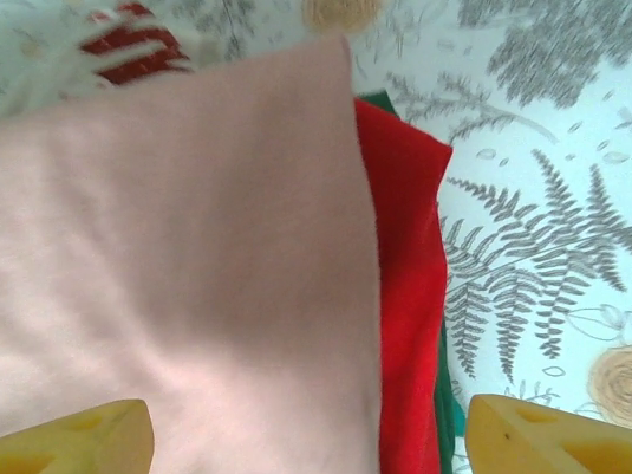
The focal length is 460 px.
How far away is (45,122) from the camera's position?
13.9cm

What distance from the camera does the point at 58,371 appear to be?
138mm

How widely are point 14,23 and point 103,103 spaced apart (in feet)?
0.612

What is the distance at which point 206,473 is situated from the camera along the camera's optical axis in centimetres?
13.1

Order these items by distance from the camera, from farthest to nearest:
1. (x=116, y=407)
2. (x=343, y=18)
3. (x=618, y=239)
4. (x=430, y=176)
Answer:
(x=343, y=18)
(x=618, y=239)
(x=430, y=176)
(x=116, y=407)

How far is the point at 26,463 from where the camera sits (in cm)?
6.9

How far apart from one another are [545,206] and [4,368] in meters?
0.233

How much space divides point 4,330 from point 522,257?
0.710ft

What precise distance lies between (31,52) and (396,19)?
20.7 cm

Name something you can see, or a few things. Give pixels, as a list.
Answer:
- pink t-shirt (158, 255)

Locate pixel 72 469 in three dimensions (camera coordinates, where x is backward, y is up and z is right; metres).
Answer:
(-0.063, -0.033, -0.034)

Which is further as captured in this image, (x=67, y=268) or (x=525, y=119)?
(x=525, y=119)

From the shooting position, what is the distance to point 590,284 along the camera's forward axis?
0.727 feet

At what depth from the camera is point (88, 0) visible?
0.848 feet

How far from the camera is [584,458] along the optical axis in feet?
0.236

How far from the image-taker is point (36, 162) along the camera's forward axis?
5.40 inches

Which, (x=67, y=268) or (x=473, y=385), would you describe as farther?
(x=473, y=385)

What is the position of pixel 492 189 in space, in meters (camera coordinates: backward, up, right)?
(-0.229, 0.023, 0.087)
